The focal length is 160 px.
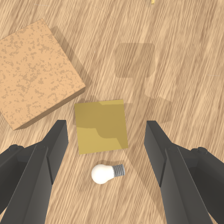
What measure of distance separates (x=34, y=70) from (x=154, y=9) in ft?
0.742

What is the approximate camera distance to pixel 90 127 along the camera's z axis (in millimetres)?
241

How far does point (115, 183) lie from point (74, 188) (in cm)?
6.3

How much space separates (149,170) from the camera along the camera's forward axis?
10.44 inches

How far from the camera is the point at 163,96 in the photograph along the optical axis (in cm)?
27.6

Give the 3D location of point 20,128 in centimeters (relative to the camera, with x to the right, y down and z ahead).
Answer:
(-11.7, 2.1, 19.6)

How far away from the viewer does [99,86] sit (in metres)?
0.253

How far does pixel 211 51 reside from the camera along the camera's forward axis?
0.299 meters

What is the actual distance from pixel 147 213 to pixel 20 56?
0.954ft

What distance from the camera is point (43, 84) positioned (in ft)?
0.621

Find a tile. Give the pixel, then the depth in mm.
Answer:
(100, 126), 244 mm

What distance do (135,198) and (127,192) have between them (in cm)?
1.6

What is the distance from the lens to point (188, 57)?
0.289 meters

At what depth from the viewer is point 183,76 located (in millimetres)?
285

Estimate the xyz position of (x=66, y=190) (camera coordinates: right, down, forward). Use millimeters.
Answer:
(-69, 118, 236)

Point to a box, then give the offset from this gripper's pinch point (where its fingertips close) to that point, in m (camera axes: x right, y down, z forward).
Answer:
(27,74), offset (-0.097, -0.061, 0.058)

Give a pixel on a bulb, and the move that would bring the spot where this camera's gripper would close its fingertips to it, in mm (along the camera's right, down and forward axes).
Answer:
(106, 172), offset (-3, 69, 98)
